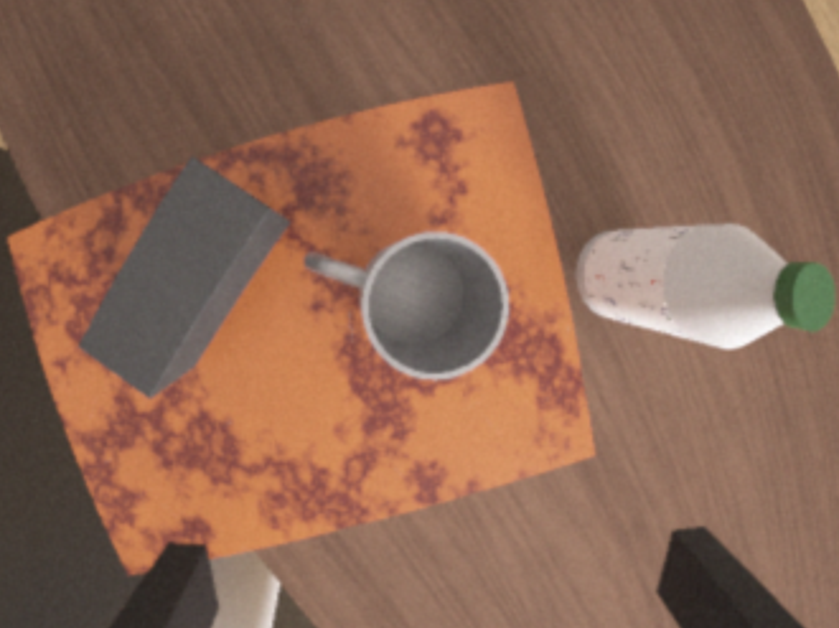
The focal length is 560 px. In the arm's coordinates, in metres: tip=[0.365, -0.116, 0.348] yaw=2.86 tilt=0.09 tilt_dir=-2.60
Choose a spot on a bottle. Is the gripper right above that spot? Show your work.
Bottle: at (702, 283)
Going straight down, the gripper lands at: (374, 339)
Error right in the image ≈ 0.153 m
Error up in the image ≈ 0.047 m
Image right, in the arm's axes = (cos(yaw), sin(yaw)) = (cos(2.86), sin(2.86)) = (-0.961, 0.278)
Image up, in the arm's axes = (-sin(yaw), cos(yaw)) = (-0.278, -0.961)
Move = error right · image right + error up · image up = 0.153 · (-0.961, 0.278) + 0.047 · (-0.278, -0.961) = (-0.160, -0.003) m
New position = tip + move = (0.365, -0.116) + (-0.160, -0.003) = (0.205, -0.119) m
Distance to move = √((-0.160)² + (-0.003)²) = 0.160 m
Lined up (within 0.02 m)? 0.160 ≥ 0.02, so no
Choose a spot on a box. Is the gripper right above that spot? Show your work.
Box: at (181, 278)
Going straight down, the gripper lands at: (374, 339)
Error right in the image ≈ -0.103 m
Error up in the image ≈ 0.048 m
Image right, in the arm's axes = (cos(yaw), sin(yaw)) = (cos(2.86), sin(2.86)) = (-0.961, 0.278)
Image up, in the arm's axes = (-sin(yaw), cos(yaw)) = (-0.278, -0.961)
Move = error right · image right + error up · image up = -0.103 · (-0.961, 0.278) + 0.048 · (-0.278, -0.961) = (0.086, -0.075) m
New position = tip + move = (0.365, -0.116) + (0.086, -0.075) = (0.451, -0.191) m
Distance to move = √(0.086² + (-0.075)²) = 0.114 m
Lined up (within 0.02 m)? 0.114 ≥ 0.02, so no
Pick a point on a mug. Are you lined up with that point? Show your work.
Mug: at (428, 303)
Going straight down, the gripper lands at: (374, 339)
Error right in the image ≈ 0.038 m
Error up in the image ≈ 0.024 m
Image right, in the arm's axes = (cos(yaw), sin(yaw)) = (cos(2.86), sin(2.86)) = (-0.961, 0.278)
Image up, in the arm's axes = (-sin(yaw), cos(yaw)) = (-0.278, -0.961)
Move = error right · image right + error up · image up = 0.038 · (-0.961, 0.278) + 0.024 · (-0.278, -0.961) = (-0.043, -0.013) m
New position = tip + move = (0.365, -0.116) + (-0.043, -0.013) = (0.322, -0.129) m
Distance to move = √((-0.043)² + (-0.013)²) = 0.045 m
Lined up (within 0.02 m)? 0.045 ≥ 0.02, so no
